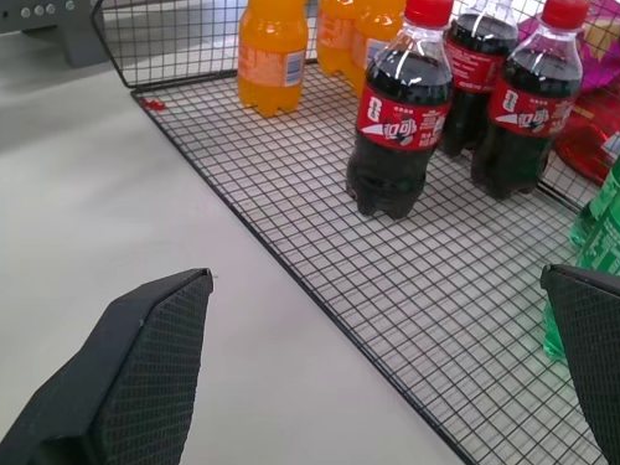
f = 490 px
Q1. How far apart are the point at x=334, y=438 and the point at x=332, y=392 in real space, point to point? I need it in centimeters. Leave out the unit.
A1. 2.6

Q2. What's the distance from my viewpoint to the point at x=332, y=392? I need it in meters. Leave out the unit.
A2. 0.263

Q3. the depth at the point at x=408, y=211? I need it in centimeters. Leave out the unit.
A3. 38.2

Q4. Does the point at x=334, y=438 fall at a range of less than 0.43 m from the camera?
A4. Yes.

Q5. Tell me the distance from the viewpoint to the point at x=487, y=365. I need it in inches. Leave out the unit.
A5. 11.5

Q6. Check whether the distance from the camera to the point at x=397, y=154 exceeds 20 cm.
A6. Yes.

